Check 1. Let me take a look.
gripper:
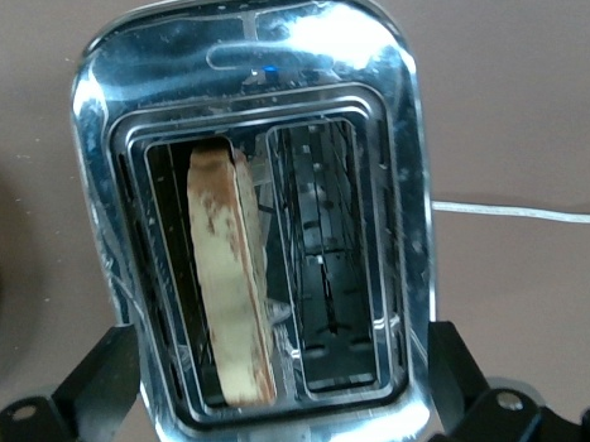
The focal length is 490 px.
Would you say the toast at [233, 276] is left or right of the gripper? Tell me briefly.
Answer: Confirmed: left.
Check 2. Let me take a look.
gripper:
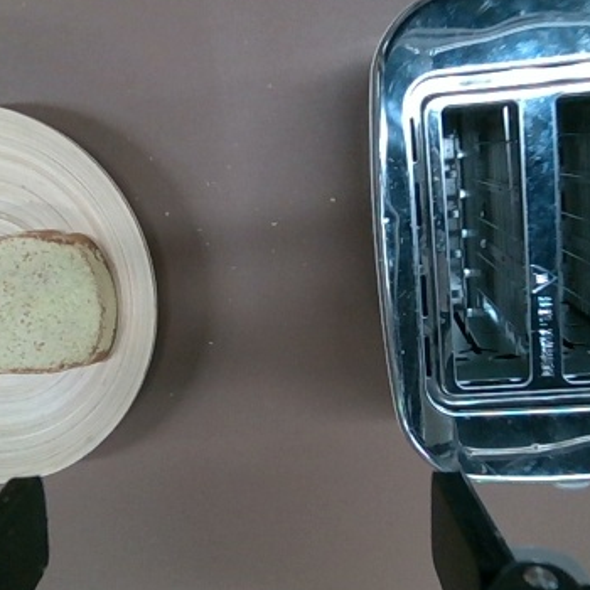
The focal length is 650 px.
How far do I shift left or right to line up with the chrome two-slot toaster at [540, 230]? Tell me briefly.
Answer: Approximately 13.6 centimeters to the right.
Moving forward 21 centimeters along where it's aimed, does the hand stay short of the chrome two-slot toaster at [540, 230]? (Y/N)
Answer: N
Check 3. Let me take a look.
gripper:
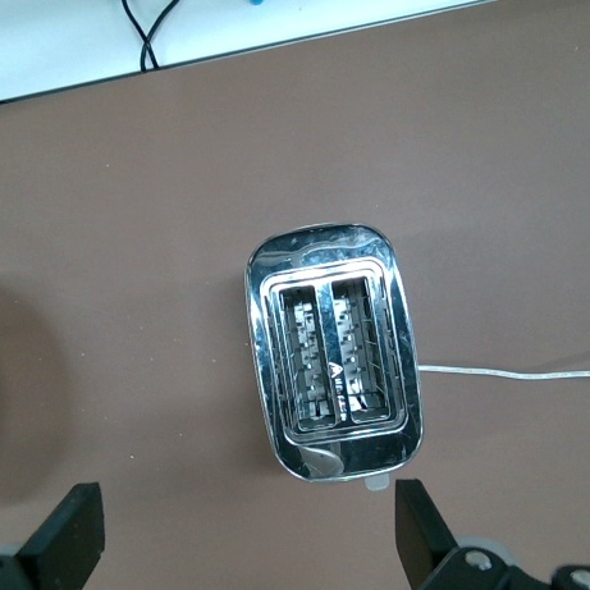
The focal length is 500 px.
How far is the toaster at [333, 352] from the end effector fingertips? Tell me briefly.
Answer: 32.4 centimeters away.
